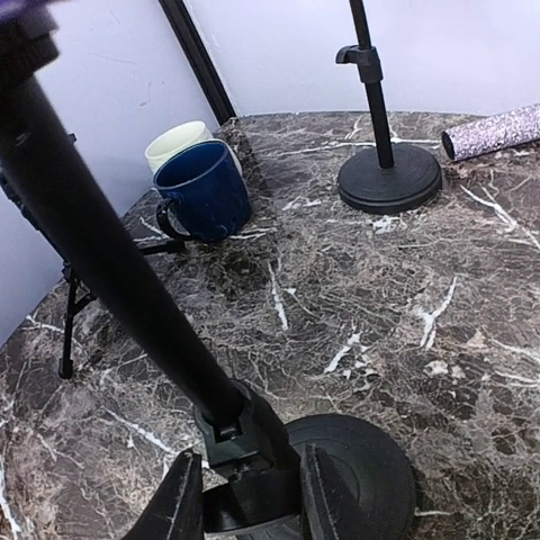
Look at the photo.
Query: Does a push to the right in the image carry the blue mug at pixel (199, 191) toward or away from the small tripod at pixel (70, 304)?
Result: away from
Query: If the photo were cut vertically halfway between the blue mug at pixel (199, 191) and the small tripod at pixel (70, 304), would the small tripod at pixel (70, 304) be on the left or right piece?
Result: left
